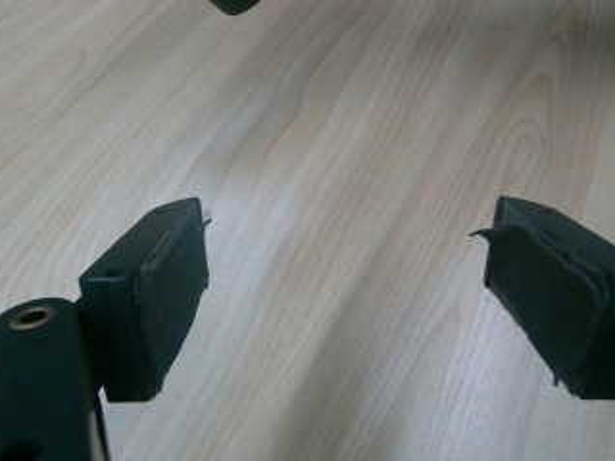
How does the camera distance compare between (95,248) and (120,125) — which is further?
(120,125)

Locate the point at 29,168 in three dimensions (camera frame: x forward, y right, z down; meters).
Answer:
(0.198, -0.130, -0.029)

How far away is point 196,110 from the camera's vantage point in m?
0.216

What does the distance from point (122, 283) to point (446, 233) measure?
15.1 cm

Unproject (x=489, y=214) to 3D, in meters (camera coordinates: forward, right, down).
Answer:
(0.189, 0.083, -0.008)

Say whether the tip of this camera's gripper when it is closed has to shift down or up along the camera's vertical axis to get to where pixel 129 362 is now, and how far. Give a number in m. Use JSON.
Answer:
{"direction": "down", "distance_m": 0.019}

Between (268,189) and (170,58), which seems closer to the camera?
(268,189)

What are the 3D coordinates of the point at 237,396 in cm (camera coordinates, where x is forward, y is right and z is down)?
(15.2, -2.5, 6.0)

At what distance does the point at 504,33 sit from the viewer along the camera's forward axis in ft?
0.820

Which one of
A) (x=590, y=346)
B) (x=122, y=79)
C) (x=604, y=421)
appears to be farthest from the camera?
(x=122, y=79)

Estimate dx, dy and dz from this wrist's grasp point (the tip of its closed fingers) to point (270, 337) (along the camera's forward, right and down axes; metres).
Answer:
(0.051, -0.027, 0.039)

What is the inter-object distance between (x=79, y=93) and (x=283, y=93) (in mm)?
107

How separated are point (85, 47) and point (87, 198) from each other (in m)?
0.104

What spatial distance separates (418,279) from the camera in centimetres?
17.3

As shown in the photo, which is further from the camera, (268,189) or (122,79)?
(122,79)

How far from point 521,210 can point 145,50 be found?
0.728 feet

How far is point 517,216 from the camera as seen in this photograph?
9.5 cm

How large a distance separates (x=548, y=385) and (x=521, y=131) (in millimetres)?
126

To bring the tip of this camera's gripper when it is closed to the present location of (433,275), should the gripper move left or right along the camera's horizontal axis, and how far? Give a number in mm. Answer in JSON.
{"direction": "right", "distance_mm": 41}

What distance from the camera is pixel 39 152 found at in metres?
0.202

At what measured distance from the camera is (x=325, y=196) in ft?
0.632

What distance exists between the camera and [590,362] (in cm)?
7.2

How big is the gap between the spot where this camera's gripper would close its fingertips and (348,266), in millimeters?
66

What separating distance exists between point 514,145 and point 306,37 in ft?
0.431

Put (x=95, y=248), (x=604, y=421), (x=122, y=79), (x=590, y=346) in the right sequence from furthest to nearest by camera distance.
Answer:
(x=122, y=79) > (x=95, y=248) > (x=604, y=421) > (x=590, y=346)

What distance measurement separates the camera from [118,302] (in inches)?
2.52

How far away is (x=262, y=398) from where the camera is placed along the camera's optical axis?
0.497 ft
